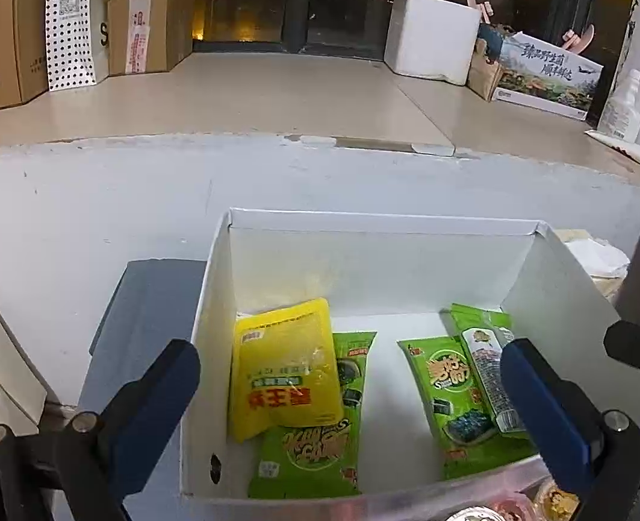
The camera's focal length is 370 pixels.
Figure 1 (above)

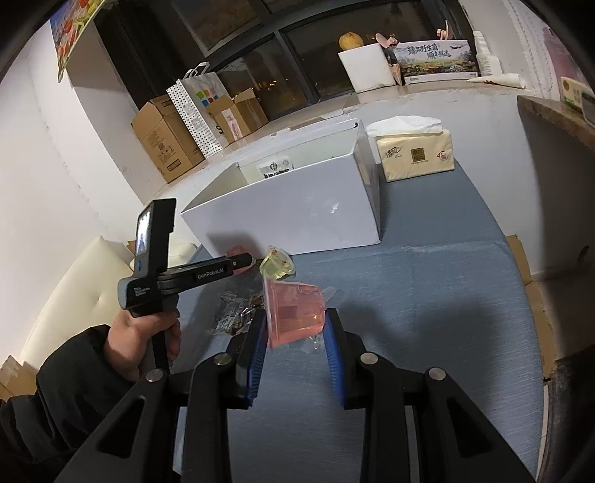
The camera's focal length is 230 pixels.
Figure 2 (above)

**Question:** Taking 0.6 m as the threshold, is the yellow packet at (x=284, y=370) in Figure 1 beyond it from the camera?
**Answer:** no

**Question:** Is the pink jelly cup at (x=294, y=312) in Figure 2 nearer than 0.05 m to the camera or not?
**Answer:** no

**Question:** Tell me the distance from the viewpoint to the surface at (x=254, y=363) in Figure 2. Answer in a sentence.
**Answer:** The range from the camera to the surface at (x=254, y=363) in Figure 2 is 0.075 m.

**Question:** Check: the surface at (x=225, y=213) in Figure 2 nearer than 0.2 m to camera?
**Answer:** no

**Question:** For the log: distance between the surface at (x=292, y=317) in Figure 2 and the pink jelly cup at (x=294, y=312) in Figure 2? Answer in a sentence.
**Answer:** The Euclidean distance from the surface at (x=292, y=317) in Figure 2 to the pink jelly cup at (x=294, y=312) in Figure 2 measures 0.003 m.

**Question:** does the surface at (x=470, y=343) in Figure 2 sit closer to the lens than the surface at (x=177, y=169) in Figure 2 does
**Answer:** yes

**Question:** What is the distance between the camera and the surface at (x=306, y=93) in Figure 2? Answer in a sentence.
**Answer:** Seen from the camera, the surface at (x=306, y=93) in Figure 2 lies at a depth of 0.854 m.

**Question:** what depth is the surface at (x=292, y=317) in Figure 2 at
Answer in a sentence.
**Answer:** Seen from the camera, the surface at (x=292, y=317) in Figure 2 lies at a depth of 0.105 m.

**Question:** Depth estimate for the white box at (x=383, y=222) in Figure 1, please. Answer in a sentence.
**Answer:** The white box at (x=383, y=222) in Figure 1 is at a depth of 0.287 m.

